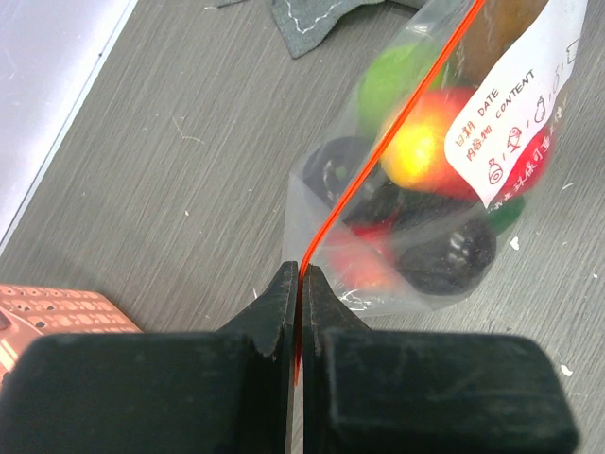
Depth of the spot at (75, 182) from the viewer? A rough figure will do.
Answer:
45 centimeters
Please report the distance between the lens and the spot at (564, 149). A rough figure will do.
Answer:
32 centimeters
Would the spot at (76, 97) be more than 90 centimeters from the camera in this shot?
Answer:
No
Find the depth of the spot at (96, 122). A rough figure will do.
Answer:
45 centimeters
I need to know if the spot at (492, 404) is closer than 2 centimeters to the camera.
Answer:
No
